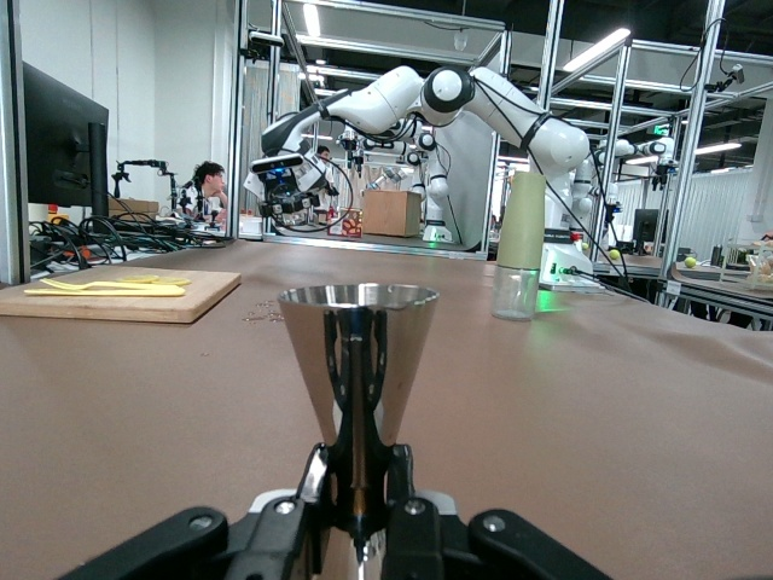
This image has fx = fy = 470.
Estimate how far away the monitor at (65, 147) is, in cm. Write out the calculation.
Real span ~ 31.4 cm
Opposite edges: (65, 85), (65, 206)
Span in the image = 206 - 85 = 121 px
Distance from the camera = focal length * real span / span in the image = 470 * 31.4 / 121 = 122.0 cm
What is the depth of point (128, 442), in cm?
27.6
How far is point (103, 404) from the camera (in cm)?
32.4
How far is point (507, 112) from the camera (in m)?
1.105
